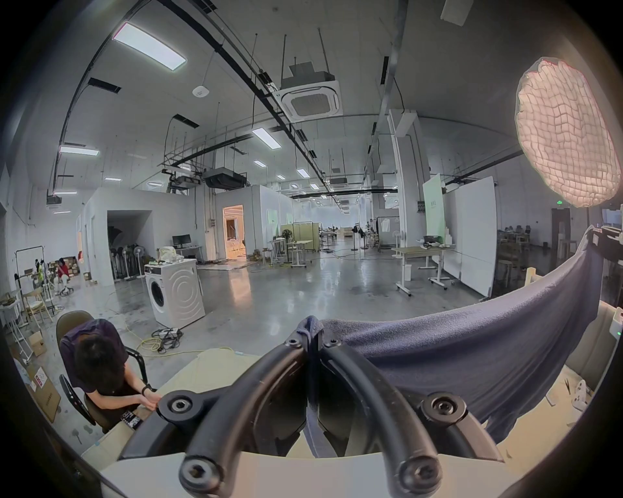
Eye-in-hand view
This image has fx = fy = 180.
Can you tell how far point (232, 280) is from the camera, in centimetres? 429.0 cm
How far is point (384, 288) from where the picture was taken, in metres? 3.150 m
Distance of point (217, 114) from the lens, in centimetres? 410.4 cm
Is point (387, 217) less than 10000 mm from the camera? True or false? true
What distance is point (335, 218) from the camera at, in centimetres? 708.8 cm
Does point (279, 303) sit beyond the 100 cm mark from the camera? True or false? true
